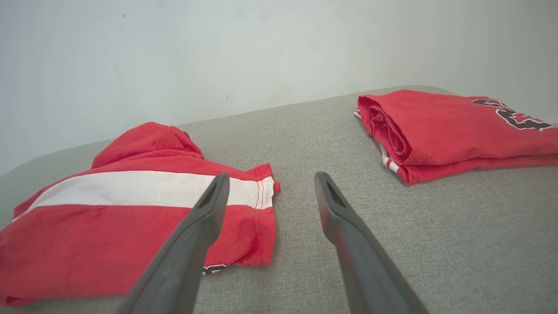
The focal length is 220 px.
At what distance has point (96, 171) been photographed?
21.4cm

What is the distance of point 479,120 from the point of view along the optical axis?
0.232 m

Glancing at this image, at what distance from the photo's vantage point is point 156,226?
181 mm

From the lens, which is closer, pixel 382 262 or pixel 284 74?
pixel 382 262

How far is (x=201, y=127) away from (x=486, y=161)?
42.7 centimetres

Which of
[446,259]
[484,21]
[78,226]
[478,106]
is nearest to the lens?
[446,259]

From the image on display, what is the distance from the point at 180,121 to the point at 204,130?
30.2cm

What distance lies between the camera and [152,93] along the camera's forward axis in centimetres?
60.6

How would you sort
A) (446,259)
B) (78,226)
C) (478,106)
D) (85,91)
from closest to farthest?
(446,259) → (78,226) → (478,106) → (85,91)

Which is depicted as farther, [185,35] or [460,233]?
[185,35]

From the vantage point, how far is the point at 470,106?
258mm

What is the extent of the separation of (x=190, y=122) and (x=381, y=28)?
586 millimetres

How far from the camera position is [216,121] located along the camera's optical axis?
449 mm

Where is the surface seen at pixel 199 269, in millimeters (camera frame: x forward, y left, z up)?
(74, 28, -34)

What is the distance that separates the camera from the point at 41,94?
0.591 m

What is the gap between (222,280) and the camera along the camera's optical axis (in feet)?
0.572

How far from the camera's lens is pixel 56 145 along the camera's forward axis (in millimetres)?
675

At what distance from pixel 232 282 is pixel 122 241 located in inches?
3.93

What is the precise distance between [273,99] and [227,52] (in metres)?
0.169

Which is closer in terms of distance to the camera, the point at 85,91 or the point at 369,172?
the point at 369,172

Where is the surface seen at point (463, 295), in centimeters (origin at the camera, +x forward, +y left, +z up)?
(14.1, -12.7, -8.4)

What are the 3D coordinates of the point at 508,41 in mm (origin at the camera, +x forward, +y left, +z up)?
(545, -630, 362)

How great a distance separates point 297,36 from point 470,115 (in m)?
0.446
